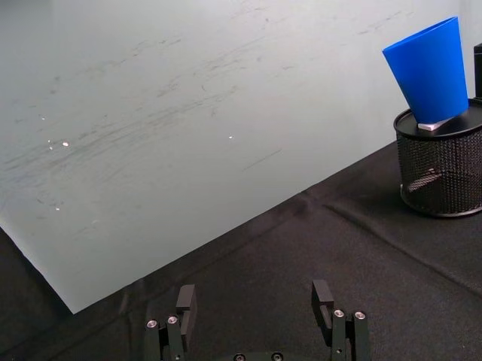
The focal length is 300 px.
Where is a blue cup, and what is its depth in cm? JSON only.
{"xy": [425, 62], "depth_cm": 25.8}
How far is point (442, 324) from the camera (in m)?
0.219
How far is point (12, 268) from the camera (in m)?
0.551
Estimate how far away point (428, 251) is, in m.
0.279
